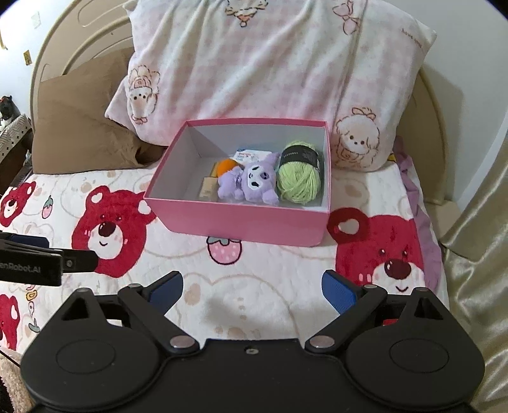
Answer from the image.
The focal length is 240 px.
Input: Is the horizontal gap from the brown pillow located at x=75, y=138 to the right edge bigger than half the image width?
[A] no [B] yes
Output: B
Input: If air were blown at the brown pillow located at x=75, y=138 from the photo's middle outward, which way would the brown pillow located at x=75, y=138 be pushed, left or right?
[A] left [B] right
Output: A
